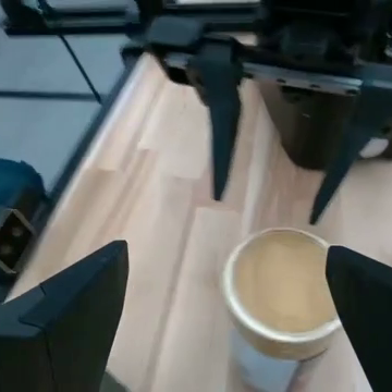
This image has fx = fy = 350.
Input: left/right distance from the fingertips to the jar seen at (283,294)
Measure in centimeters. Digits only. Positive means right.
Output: 2.9
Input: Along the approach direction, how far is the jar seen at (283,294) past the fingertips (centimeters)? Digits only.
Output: 3.9
